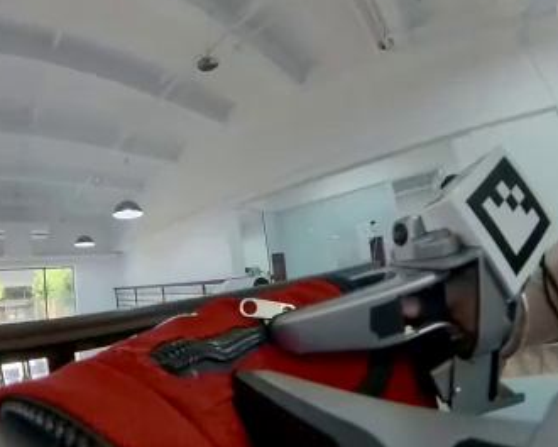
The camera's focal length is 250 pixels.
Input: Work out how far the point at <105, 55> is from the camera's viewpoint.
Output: 2275mm
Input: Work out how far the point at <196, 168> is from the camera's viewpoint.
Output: 4342mm
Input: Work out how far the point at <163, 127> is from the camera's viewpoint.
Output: 3845mm
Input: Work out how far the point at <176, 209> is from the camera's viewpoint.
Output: 4562mm
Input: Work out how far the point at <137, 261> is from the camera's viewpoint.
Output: 5380mm
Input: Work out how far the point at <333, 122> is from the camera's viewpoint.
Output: 3310mm
